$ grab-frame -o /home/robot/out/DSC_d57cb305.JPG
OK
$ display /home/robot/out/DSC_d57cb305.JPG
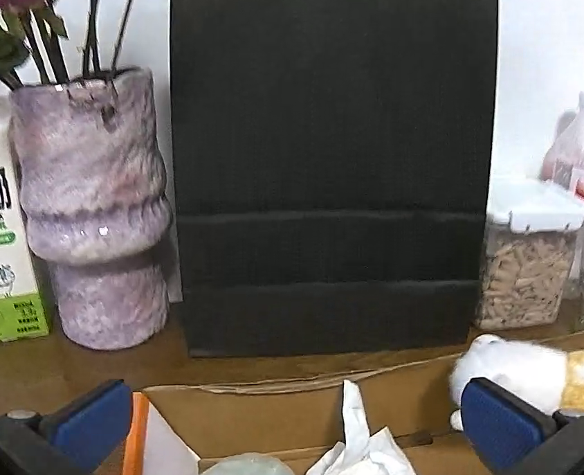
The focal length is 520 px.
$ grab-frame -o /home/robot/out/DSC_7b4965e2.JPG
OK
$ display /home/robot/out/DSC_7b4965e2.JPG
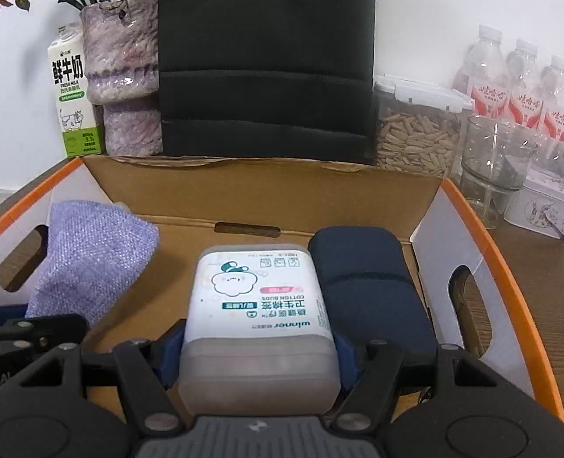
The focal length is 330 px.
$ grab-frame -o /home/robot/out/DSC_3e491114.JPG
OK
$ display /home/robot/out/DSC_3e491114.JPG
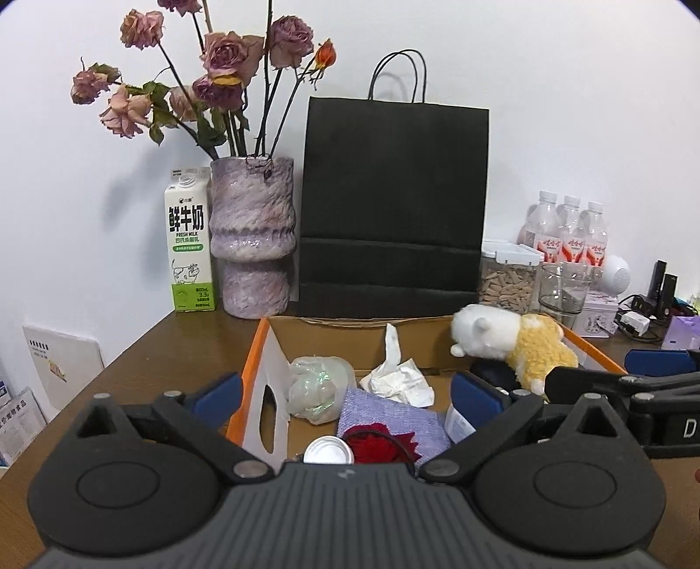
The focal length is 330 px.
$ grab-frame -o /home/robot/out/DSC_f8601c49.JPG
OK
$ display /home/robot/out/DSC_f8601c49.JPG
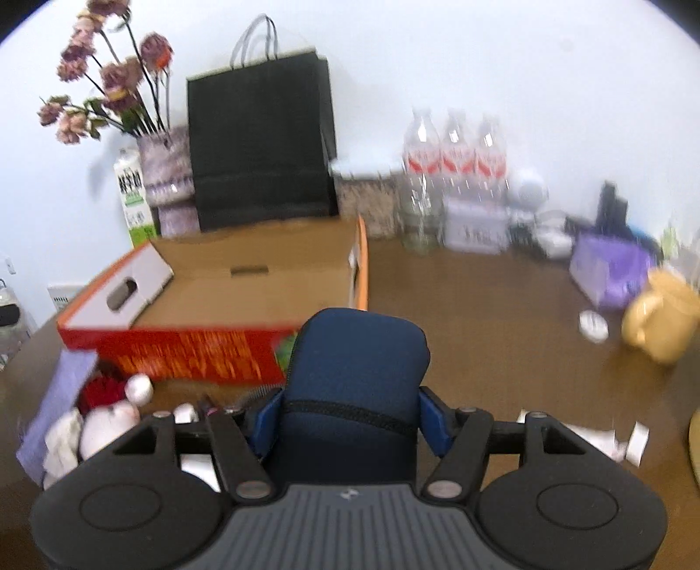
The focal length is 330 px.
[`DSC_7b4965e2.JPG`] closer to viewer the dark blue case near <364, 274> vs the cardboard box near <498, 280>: the cardboard box
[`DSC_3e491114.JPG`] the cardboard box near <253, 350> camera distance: 25.5 centimetres
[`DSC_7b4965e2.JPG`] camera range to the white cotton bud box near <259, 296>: 12.9 centimetres
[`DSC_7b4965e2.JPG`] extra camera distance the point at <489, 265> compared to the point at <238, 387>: 6.4 centimetres
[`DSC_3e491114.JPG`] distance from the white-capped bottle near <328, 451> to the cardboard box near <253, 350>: 10.8 centimetres
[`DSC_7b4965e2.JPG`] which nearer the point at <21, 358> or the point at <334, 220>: the point at <21, 358>
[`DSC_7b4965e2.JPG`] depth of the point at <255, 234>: 28.7 centimetres
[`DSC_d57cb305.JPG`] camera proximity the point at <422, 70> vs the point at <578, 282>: the point at <422, 70>
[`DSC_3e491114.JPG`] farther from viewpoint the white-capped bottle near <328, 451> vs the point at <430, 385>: the point at <430, 385>
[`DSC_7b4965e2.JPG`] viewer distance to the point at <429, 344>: 16.2 centimetres
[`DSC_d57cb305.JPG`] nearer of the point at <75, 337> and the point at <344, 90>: the point at <344, 90>
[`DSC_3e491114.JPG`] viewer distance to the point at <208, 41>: 26.8 centimetres
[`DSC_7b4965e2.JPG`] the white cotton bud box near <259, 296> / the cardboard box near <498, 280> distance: 13.1 centimetres
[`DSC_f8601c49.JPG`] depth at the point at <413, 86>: 47.3 centimetres
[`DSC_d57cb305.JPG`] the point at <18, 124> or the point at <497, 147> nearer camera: the point at <18, 124>
